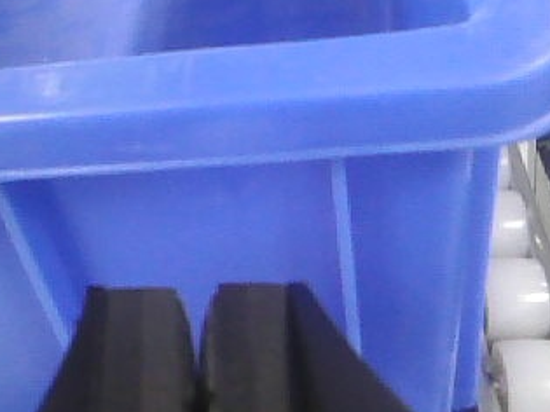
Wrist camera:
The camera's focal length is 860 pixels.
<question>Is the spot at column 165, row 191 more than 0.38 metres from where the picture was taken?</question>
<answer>no</answer>
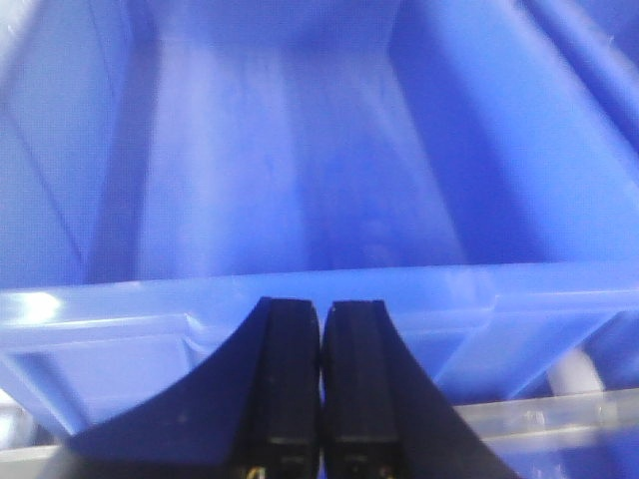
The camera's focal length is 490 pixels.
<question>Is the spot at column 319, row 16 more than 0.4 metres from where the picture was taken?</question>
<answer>yes</answer>
